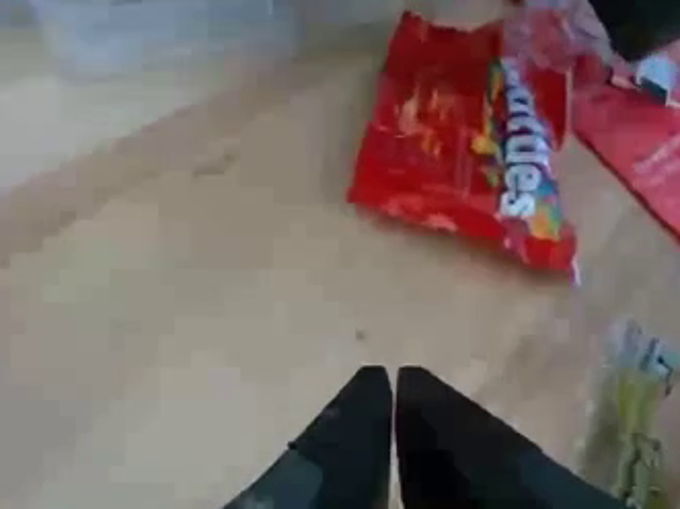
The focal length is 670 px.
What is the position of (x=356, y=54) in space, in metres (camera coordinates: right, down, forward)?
(0.005, -0.064, 0.216)

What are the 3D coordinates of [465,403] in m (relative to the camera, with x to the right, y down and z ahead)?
(0.016, 0.020, 0.087)

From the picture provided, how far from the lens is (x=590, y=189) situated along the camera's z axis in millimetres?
218

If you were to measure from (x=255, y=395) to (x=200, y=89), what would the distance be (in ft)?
0.296

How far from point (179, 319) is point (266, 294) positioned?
0.022 meters

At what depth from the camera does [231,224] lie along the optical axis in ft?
0.548

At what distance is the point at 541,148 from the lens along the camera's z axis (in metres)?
0.208

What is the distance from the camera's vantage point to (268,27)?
21.0 centimetres

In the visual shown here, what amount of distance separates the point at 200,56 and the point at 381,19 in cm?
6.9

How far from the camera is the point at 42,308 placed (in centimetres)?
14.0

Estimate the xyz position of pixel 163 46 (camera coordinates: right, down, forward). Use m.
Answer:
(-0.051, -0.060, 0.191)

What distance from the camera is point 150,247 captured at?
0.514 ft

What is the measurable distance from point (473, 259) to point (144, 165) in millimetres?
92

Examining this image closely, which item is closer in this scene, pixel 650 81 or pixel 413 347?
pixel 413 347

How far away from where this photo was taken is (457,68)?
0.219 m

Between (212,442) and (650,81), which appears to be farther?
(650,81)

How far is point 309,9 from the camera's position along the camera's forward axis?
22.1 centimetres

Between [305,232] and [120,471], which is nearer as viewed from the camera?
[120,471]

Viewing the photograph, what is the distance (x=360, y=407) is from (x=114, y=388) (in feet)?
0.239

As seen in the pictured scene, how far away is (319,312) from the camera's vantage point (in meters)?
0.162

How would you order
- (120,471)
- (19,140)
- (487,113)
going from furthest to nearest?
(487,113)
(19,140)
(120,471)

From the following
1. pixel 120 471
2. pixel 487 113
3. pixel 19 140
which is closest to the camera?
pixel 120 471

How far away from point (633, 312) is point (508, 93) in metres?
0.079
